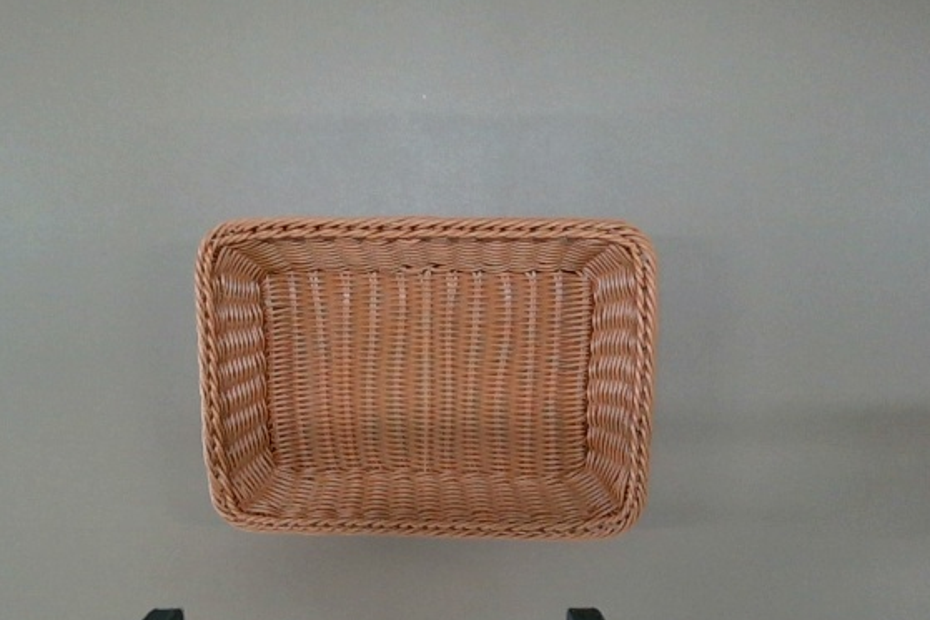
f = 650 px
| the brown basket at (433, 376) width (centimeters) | 24.5 |
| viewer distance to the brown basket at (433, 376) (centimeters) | 55.0 |
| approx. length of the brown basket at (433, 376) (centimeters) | 34.4 |
